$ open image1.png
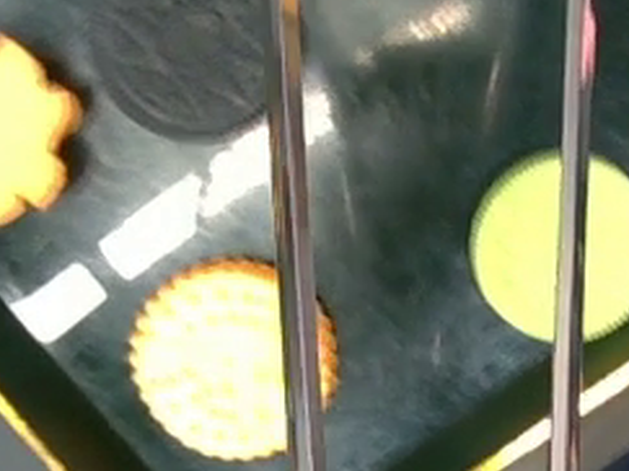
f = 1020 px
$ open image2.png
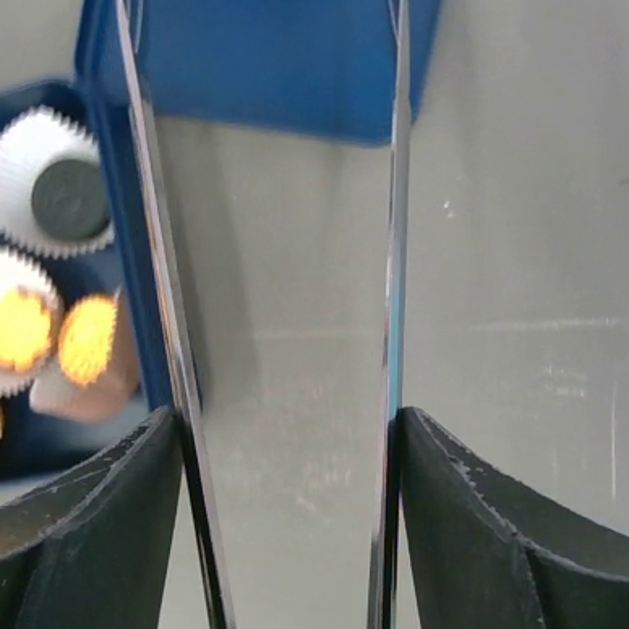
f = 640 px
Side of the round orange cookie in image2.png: left.
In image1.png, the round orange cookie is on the left.
